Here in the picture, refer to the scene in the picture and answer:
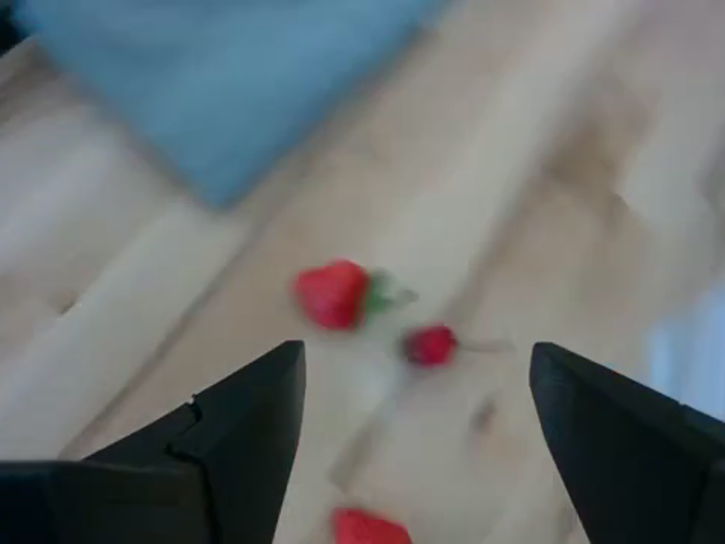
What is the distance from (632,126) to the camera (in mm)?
297

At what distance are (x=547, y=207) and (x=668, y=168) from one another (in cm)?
9.5

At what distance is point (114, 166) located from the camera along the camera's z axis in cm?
22.0

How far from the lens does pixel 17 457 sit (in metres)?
0.192

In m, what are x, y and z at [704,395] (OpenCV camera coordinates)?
(0.198, 0.071, 0.275)

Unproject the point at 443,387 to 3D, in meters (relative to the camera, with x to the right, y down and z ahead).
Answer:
(0.040, 0.057, 0.239)

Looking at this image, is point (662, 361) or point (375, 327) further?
point (662, 361)

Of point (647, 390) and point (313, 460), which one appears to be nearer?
point (647, 390)

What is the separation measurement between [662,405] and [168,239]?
201mm

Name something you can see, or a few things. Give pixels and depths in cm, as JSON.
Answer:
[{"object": "small strawberry", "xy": [334, 292], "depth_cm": 21.2}, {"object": "cherry", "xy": [431, 346], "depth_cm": 22.5}]

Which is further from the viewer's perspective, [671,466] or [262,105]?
[262,105]

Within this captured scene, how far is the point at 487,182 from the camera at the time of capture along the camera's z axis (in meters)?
0.265

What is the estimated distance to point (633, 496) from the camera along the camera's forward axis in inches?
2.75

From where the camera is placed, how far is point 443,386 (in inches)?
9.40

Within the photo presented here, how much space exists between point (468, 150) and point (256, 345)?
0.152 m

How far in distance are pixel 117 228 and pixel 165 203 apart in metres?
0.023

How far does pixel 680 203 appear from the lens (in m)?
0.296

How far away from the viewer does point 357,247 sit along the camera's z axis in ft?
0.790
